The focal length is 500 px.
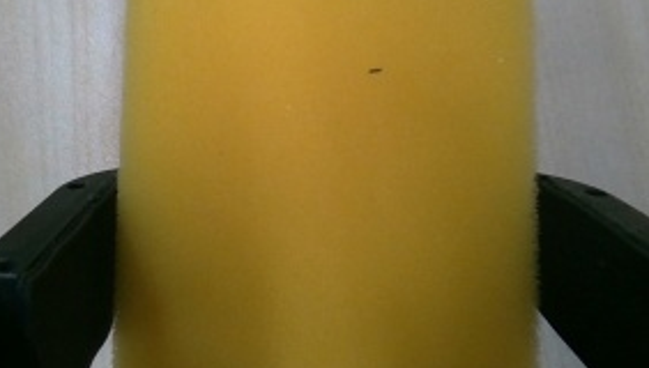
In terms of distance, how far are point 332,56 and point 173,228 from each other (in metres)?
0.034

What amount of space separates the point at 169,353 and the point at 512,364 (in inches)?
1.90

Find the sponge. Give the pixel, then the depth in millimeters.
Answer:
(325, 182), 72 millimeters

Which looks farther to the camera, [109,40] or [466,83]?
[109,40]

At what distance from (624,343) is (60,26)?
12.7 cm

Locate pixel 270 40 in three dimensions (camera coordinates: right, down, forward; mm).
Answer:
(-8, -21, 70)

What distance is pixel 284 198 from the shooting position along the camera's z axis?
71 millimetres

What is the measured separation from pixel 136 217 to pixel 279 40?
0.107 feet

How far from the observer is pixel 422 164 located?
73 millimetres

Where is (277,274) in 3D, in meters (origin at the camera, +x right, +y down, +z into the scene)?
(-0.007, 0.013, 0.071)

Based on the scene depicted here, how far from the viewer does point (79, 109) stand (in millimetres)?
114

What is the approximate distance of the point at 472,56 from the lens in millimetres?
74

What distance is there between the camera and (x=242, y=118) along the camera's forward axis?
0.070m

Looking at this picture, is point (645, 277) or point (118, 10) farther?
point (118, 10)

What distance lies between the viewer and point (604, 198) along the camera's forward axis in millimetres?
85

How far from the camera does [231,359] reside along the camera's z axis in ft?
0.232

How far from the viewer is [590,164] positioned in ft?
0.399

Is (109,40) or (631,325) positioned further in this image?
(109,40)
